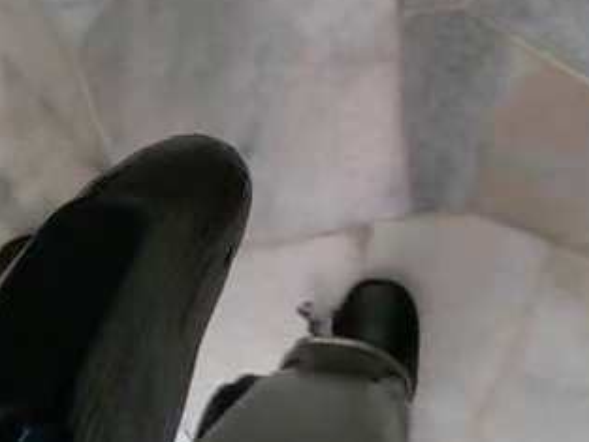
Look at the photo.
hey which is further back, the spot at pixel (330,155) or the spot at pixel (151,429) the spot at pixel (330,155)
The spot at pixel (32,190) is how far from the camera in cm? 68.8 centimetres
Could you work out the distance between the spot at pixel (452,260) and the spot at pixel (524,230) in cm? 6.5 centimetres
